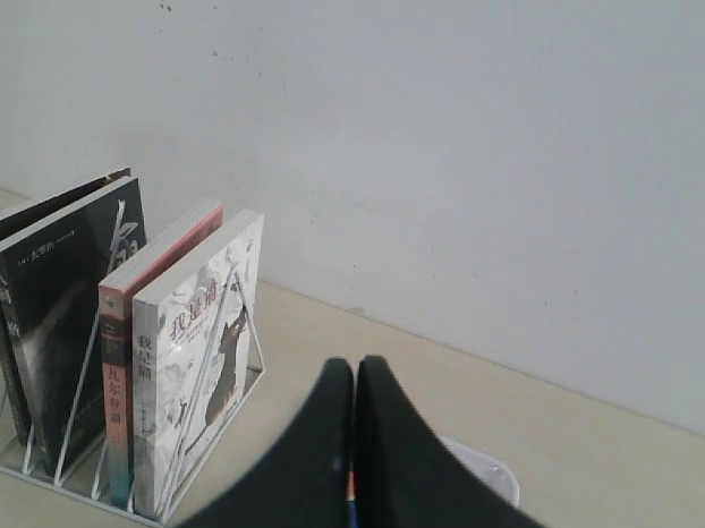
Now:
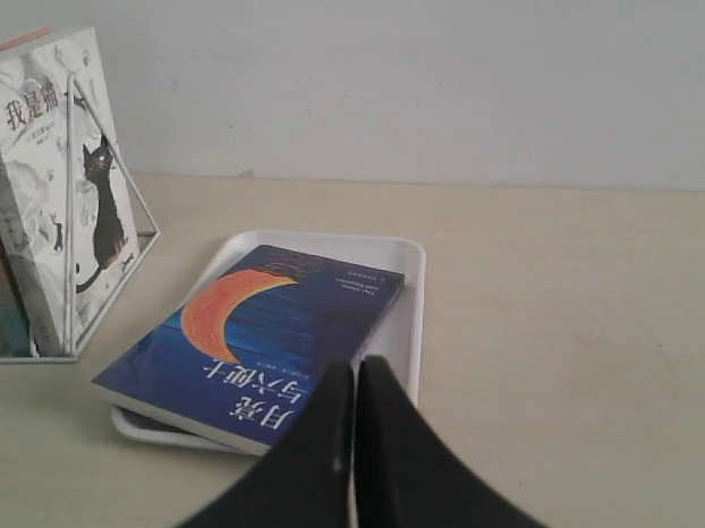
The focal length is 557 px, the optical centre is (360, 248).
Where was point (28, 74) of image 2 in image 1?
[199, 284]
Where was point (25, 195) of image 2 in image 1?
[165, 391]
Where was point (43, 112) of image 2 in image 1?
[201, 311]
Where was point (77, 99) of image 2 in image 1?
[232, 285]
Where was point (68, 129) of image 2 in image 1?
[217, 315]
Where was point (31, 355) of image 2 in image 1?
[126, 508]
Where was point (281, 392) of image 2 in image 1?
out of view
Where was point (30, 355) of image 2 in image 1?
[125, 508]
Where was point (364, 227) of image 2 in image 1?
[460, 421]
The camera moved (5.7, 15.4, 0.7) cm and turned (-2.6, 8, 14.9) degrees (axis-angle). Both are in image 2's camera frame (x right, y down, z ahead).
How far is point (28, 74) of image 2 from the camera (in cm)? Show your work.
Match in image 1: (199, 284)
Lens distortion: small
With the camera's turn undone = (199, 284) rotated by (2.6, -8, -14.9) degrees = (125, 313)
Parallax in y = 313 - 74 = 239 px
Pixels from centre = 313 - 248 = 65 px
Depth = (focal length × move down - pixels from centre × move ahead) / parallax = (557 × 15.4 - 65 × 0.7) / 239 = (8577.8 - 45.5) / 239 = 8532.3 / 239 = 35.7 cm
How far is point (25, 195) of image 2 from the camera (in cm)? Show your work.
Match in image 1: (165, 391)
Lens distortion: small
With the camera's turn undone = (165, 391) rotated by (2.6, -8, -14.9) degrees = (120, 429)
Parallax in y = 429 - 195 = 234 px
Pixels from centre = 429 - 248 = 181 px
Depth = (focal length × move down - pixels from centre × move ahead) / parallax = (557 × 15.4 - 181 × 0.7) / 234 = (8577.8 - 126.7) / 234 = 8451.1 / 234 = 36.1 cm
